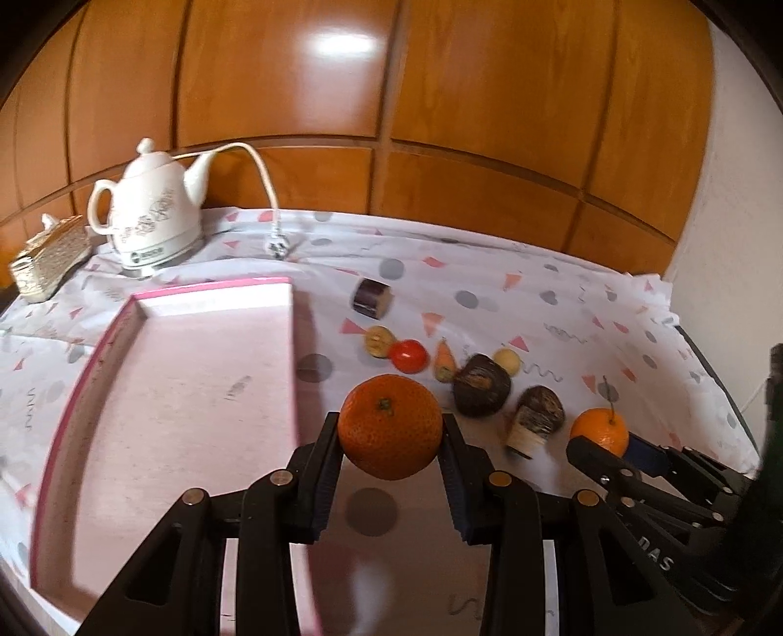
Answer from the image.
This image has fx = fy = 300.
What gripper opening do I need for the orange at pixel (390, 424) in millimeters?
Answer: about 38 millimeters
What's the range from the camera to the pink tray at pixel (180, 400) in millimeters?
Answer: about 182 millimeters
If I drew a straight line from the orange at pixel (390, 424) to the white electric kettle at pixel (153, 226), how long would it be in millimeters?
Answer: about 407 millimeters
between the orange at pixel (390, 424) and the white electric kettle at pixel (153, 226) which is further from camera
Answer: the white electric kettle
